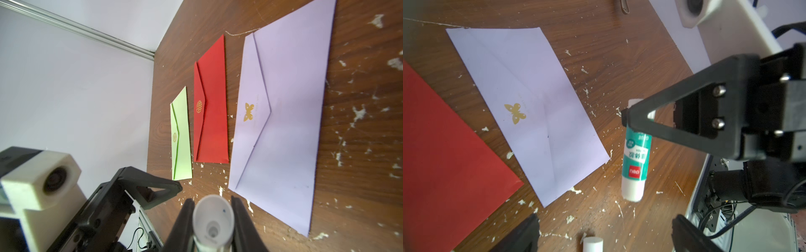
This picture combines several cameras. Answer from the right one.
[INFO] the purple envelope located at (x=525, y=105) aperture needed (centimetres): 11.0
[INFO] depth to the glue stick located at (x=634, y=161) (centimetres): 12.3
